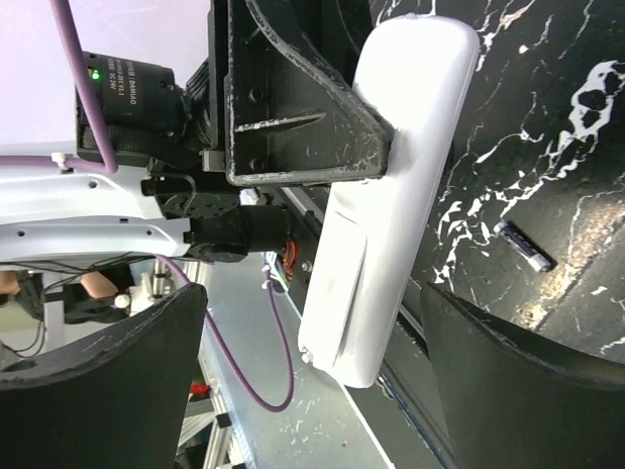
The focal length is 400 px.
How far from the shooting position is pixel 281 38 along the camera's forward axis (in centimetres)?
14.9

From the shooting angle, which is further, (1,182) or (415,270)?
(415,270)

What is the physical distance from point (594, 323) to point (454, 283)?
0.335ft

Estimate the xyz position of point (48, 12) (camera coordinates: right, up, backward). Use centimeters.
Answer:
(-35.7, 30.0, -54.2)

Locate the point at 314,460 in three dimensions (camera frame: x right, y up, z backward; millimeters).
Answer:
(3, -291, -502)

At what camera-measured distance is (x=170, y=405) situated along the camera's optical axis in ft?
0.359

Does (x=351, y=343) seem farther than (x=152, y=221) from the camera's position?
No

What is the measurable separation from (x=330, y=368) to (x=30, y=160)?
0.885 ft

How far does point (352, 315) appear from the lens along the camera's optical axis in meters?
0.148

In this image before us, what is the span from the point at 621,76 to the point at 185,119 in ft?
0.827

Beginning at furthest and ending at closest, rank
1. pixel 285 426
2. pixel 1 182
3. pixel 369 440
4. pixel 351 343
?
pixel 285 426 → pixel 369 440 → pixel 1 182 → pixel 351 343

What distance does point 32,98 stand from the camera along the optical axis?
58.6cm

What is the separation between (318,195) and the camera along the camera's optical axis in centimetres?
49.3

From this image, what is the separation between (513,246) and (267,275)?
1.305 ft

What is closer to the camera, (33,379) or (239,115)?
(33,379)

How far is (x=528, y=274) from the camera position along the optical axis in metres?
0.262

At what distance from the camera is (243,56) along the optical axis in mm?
170

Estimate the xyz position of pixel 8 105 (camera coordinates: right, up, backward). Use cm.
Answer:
(-44.1, 18.7, -57.9)

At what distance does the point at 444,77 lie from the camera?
0.116 m

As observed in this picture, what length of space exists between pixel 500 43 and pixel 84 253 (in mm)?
415

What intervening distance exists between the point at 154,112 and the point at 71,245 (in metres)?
0.225

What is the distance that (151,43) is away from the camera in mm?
613

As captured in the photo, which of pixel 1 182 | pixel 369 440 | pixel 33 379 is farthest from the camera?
pixel 369 440
